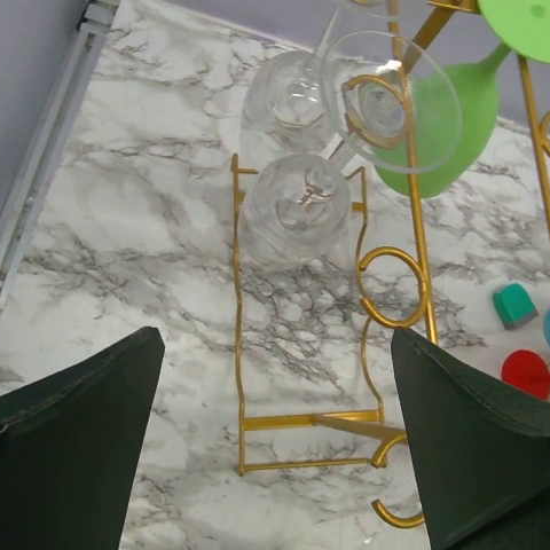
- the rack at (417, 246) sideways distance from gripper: Right: 0.06 meters
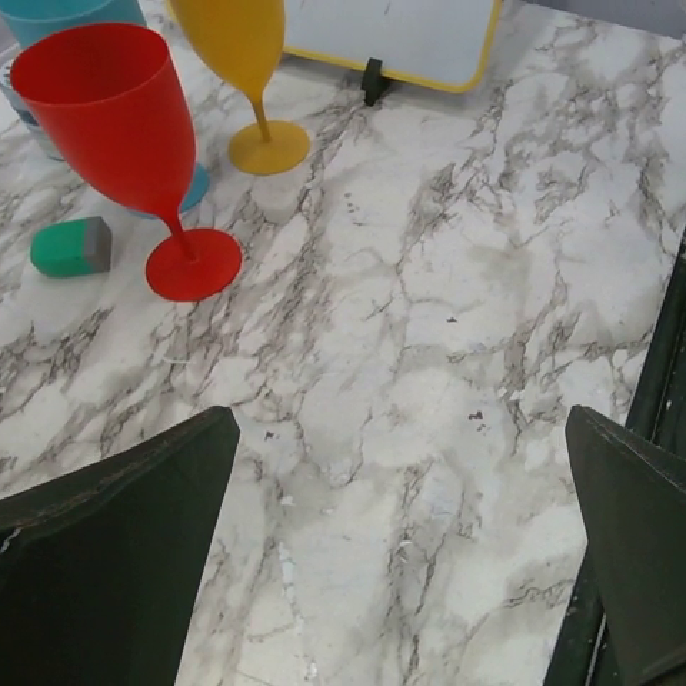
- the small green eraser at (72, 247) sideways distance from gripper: Left: 0.26 meters
